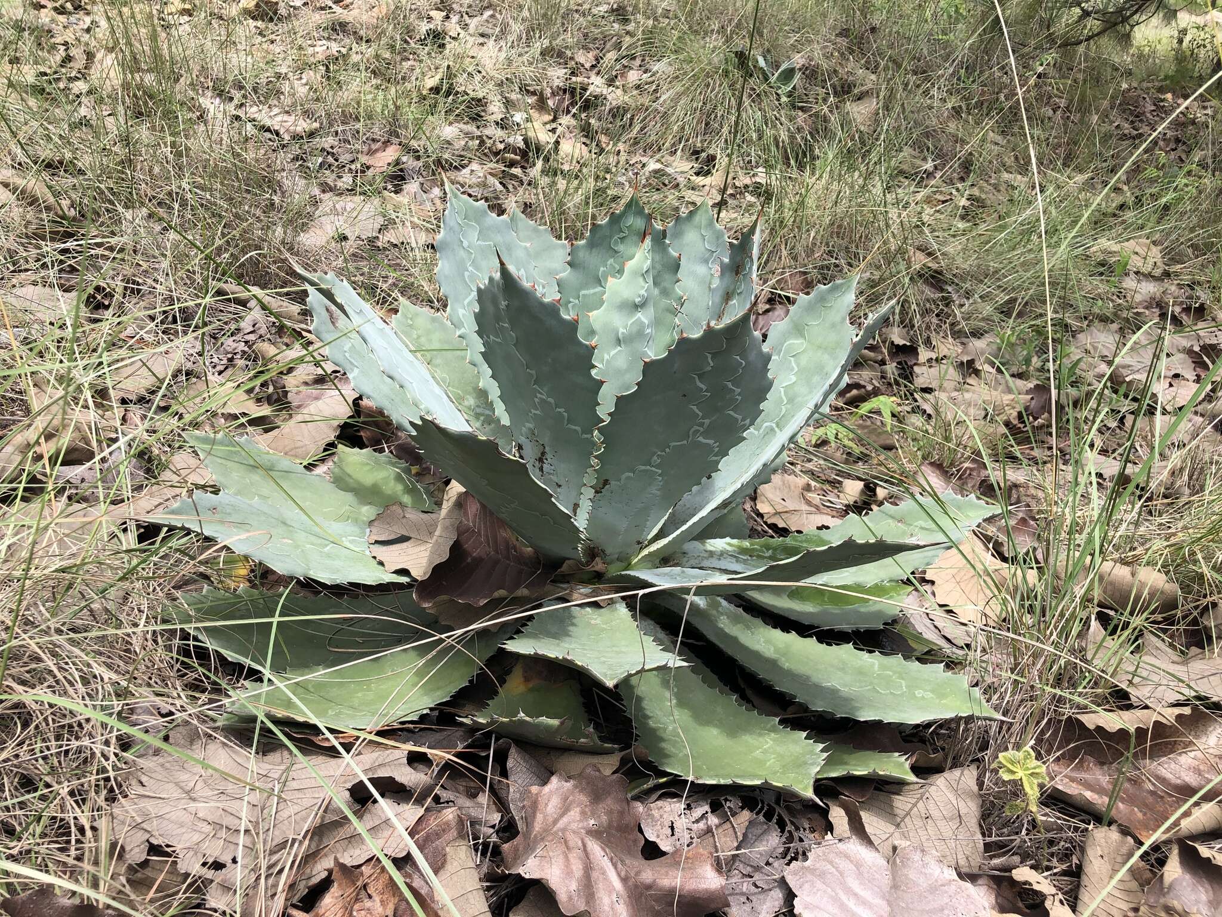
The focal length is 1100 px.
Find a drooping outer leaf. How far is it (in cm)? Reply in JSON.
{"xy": [831, 669], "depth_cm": 94.8}
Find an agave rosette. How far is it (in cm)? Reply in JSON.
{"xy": [599, 502], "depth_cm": 92.4}
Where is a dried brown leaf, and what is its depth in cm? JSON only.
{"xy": [925, 818], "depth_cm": 88.4}
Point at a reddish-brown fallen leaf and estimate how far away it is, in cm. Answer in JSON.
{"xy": [481, 562], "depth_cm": 88.4}
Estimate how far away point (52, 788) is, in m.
0.78
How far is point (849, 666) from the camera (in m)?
0.95
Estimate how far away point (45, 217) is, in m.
1.29
